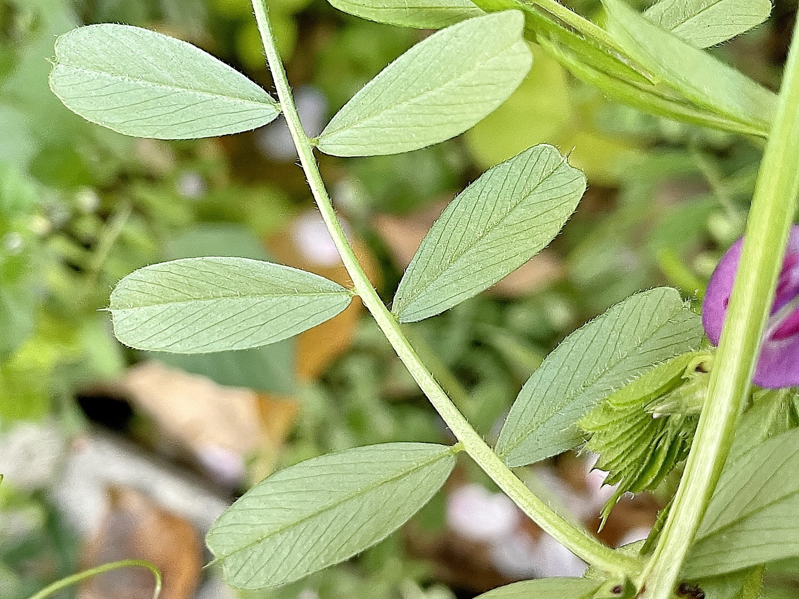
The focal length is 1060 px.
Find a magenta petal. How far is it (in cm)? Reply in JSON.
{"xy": [720, 292], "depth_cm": 7.5}
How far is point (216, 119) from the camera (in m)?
0.087
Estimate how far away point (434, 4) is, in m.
0.081
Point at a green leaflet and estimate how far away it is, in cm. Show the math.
Position in the image: (326, 510)
Opposite edges: (218, 558), (453, 453)
Size in the image = √((453 − 218)² + (558 − 453)²) = 257 px
True size ≈ 2.0 cm
Distance = focal length × true size / size in the image = 1060 × 2.0 / 257 = 8.2 cm
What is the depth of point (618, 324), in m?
0.084
